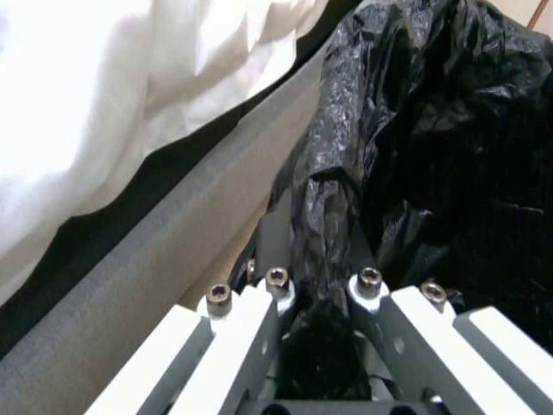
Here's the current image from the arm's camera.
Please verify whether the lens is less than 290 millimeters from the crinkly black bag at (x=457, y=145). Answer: Yes.
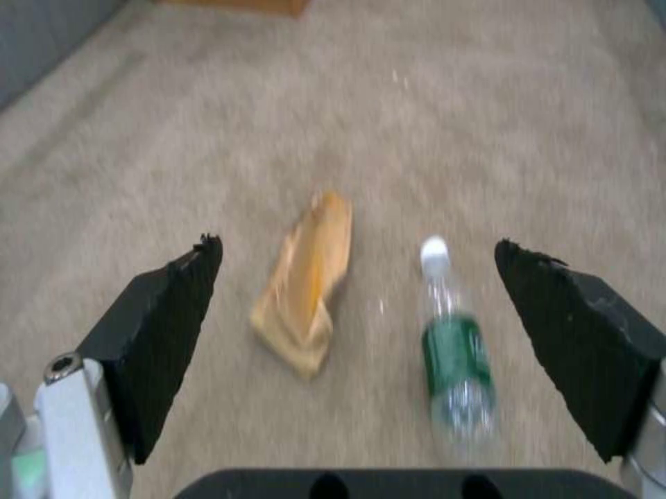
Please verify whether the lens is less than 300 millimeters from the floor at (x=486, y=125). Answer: No.
